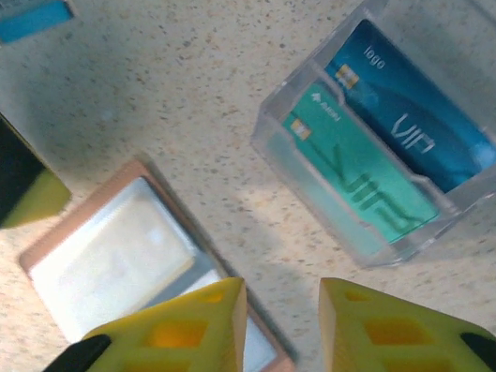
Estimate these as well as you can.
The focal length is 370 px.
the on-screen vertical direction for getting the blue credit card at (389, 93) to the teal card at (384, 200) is down
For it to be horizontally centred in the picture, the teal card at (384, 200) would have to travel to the left.
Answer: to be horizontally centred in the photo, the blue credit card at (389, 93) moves left.
